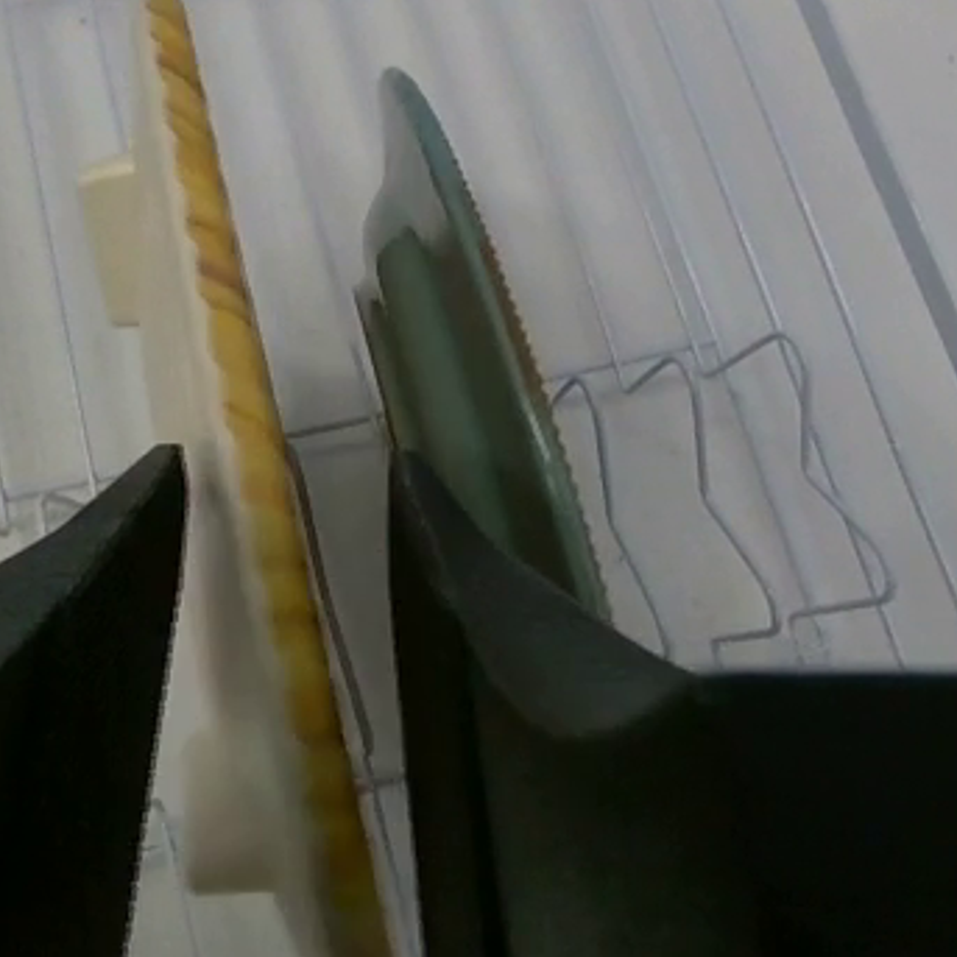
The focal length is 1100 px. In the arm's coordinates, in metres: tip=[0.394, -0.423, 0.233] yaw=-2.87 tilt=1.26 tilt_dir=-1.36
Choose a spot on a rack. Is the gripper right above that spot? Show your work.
Rack: pixel (810, 492)
Going straight down, the gripper lands at: (281, 468)
Gap right in the picture ≈ 0.226 m
Gap up in the picture ≈ 0.059 m (measured parallel to the ground, though from here the point appears below the landing spot)
Picture right, in the arm's axes = (cos(yaw), sin(yaw)) = (cos(-2.87), sin(-2.87)) = (-0.963, -0.268)
Picture up, in the arm's axes = (-sin(yaw), cos(yaw)) = (0.268, -0.963)
Move = gap right × picture right + gap up × picture up = 0.226 × (-0.963, -0.268) + 0.059 × (0.268, -0.963) = (-0.202, -0.117) m
Goal = tip + move = (0.394, -0.423) + (-0.202, -0.117) = (0.192, -0.540) m
Length of the move = √((-0.202)² + (-0.117)²) = 0.233 m
Lined up (within 0.02 m)? 0.233 ≥ 0.02, so no
